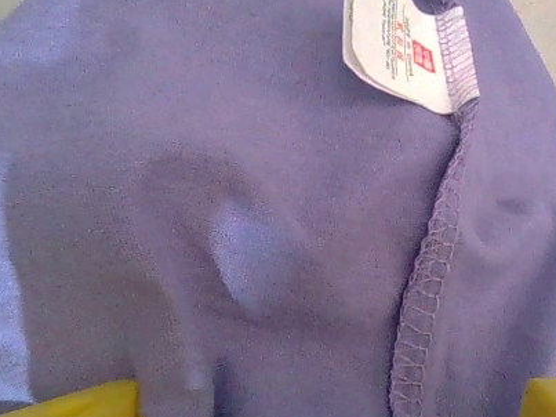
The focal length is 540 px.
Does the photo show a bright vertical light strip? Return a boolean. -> false
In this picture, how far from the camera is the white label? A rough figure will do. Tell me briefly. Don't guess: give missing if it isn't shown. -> That's 11 cm.
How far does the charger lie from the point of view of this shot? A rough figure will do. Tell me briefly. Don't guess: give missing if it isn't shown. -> missing
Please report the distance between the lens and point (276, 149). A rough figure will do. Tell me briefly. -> Point (276, 149) sits about 11 cm away.
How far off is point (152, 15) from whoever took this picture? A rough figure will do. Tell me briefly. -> Its depth is about 11 cm.
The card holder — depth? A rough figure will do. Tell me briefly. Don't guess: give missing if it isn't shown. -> missing
